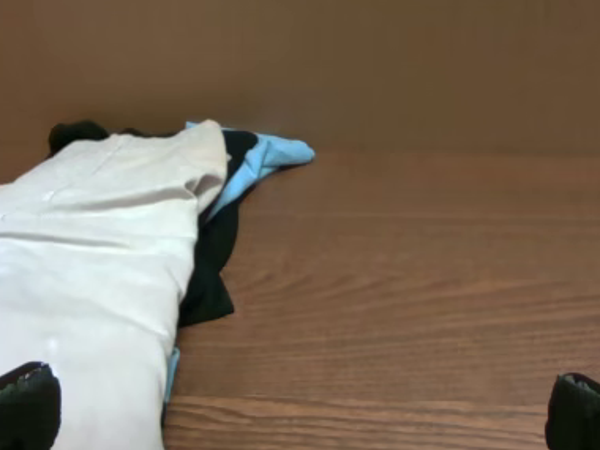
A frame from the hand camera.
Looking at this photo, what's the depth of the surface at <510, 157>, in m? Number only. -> 0.594
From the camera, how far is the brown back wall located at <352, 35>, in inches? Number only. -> 21.4
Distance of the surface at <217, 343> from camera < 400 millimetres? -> Yes
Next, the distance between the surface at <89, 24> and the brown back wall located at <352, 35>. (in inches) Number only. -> 11.4
